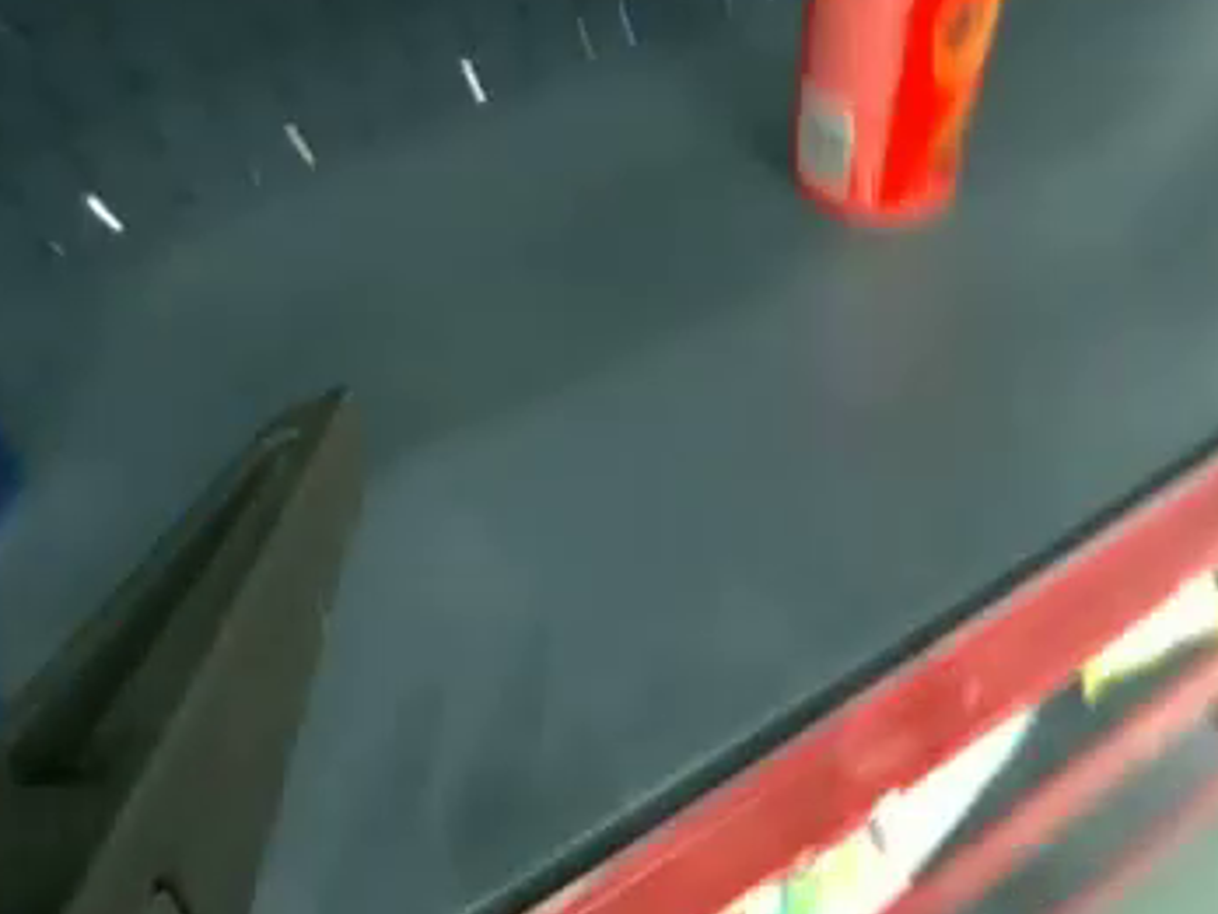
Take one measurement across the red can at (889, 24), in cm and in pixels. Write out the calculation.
Actual size: about 6.4 cm
Edges: (807, 17), (992, 34)
Size in pixels = sqrt((992 - 807)^2 + (34 - 17)^2) = 186 px
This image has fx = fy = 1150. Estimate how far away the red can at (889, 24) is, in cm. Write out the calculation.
Depth = focal length * actual size / size in pixels = 1150 * 6.4 / 186 = 39.6 cm
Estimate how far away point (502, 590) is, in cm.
34.3
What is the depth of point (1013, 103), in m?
0.496
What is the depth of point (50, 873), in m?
0.070
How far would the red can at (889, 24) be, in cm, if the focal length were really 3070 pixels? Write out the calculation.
Depth = focal length * actual size / size in pixels = 3070 * 6.4 / 186 = 105.6 cm
